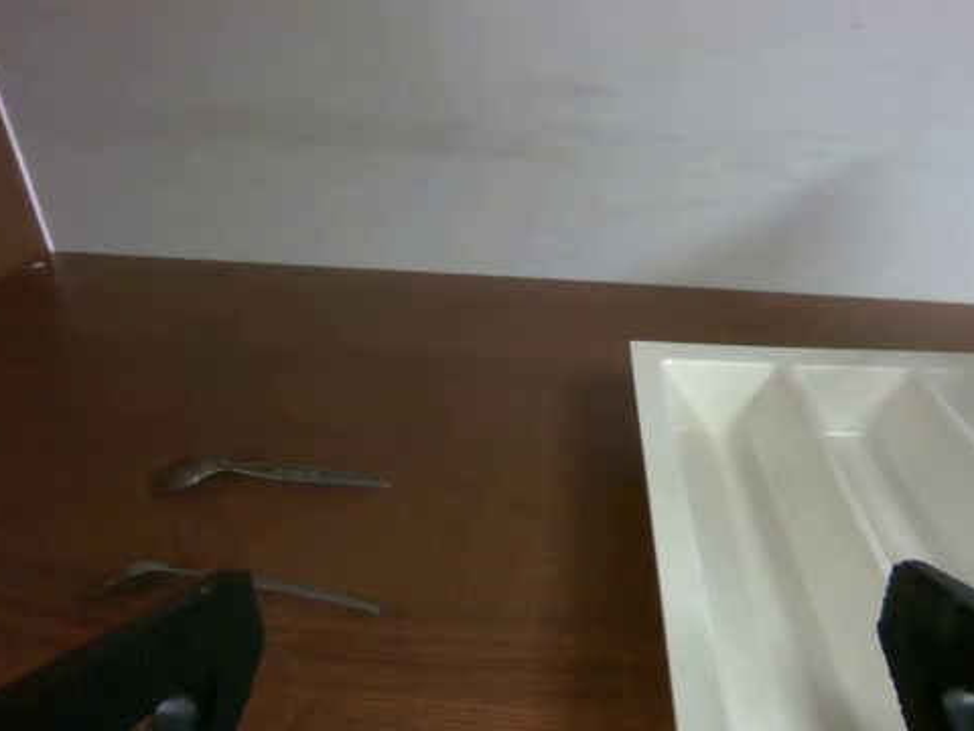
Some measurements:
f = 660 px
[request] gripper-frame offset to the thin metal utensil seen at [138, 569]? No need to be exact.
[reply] left: 0.21 metres / down: 0.15 metres / forward: 0.16 metres
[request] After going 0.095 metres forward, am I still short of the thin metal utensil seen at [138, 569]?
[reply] yes
